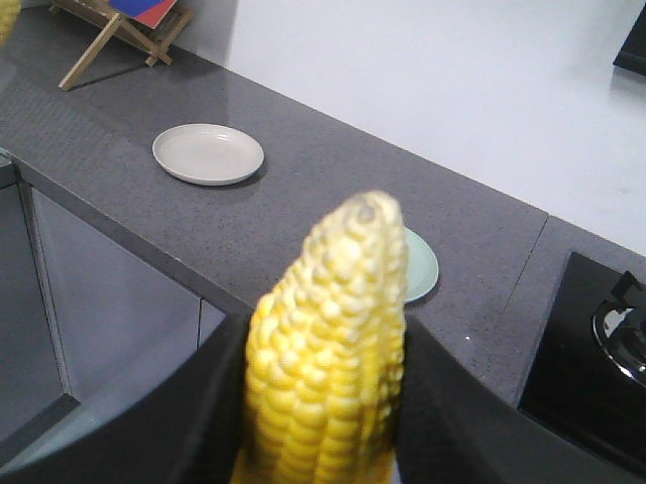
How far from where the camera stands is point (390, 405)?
10.4cm

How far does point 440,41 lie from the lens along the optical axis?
0.997 metres

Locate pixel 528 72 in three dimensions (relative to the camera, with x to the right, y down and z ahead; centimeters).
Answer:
(37.6, -28.8, 93.4)

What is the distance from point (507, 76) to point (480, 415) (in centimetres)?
98.6

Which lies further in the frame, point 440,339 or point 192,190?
point 192,190

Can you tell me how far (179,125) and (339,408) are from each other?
3.351 ft

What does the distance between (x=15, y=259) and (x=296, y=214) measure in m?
0.566

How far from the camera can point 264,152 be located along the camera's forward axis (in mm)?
1015

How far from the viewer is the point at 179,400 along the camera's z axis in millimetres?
82

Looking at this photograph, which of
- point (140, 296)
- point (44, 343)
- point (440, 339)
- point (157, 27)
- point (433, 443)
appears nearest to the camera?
point (433, 443)

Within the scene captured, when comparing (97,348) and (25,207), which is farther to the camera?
(97,348)

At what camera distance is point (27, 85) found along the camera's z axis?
3.441 feet

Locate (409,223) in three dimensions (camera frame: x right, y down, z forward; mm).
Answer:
(152, -7, 906)

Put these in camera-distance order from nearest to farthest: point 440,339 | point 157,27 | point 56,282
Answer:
point 440,339 < point 56,282 < point 157,27

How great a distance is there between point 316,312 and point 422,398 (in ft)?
0.084

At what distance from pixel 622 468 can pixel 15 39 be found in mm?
1441

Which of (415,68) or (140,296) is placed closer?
(140,296)

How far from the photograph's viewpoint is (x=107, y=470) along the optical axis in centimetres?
6.8

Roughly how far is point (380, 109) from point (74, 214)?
0.662 metres

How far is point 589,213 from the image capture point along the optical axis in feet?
3.226

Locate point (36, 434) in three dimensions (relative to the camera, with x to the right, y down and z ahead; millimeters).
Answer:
(-726, 521, 1269)

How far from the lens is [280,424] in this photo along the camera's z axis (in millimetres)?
97

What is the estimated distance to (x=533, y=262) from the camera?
2.892ft
